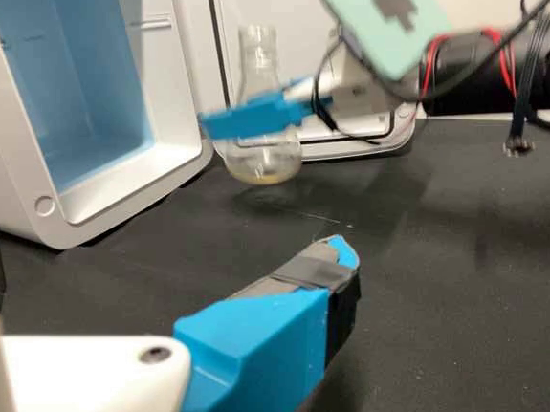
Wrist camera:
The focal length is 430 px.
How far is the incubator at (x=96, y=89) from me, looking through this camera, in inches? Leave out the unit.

24

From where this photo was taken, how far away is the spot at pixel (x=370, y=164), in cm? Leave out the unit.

54

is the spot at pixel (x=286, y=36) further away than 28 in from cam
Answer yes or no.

no

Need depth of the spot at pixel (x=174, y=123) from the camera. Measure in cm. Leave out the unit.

57

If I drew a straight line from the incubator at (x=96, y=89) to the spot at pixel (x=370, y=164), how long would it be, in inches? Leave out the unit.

16

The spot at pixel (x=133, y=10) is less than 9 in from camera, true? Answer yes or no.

no

